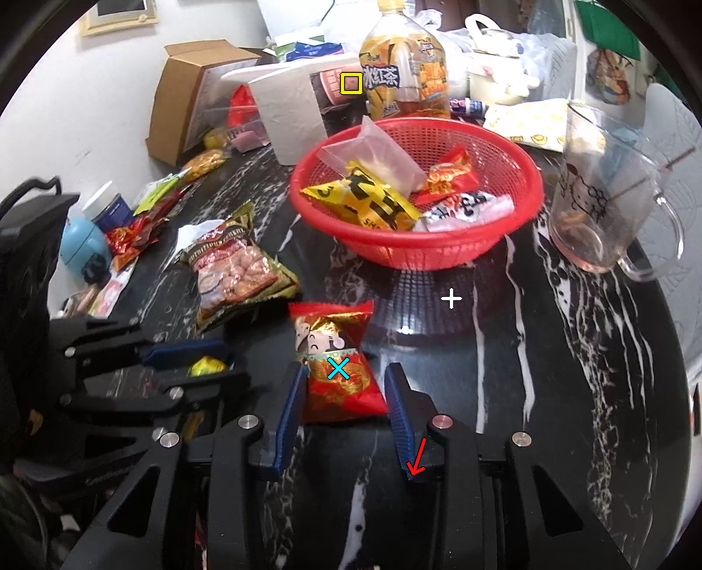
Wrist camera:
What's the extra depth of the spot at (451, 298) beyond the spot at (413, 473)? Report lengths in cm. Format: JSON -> {"estimate_cm": 9.9}
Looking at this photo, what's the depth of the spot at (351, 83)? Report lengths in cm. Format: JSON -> {"estimate_cm": 40.6}
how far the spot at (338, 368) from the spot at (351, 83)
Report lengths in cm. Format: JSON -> {"estimate_cm": 53.9}
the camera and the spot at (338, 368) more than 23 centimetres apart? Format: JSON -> {"estimate": false}
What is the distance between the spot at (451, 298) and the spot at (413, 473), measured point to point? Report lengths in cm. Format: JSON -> {"estimate_cm": 12.1}
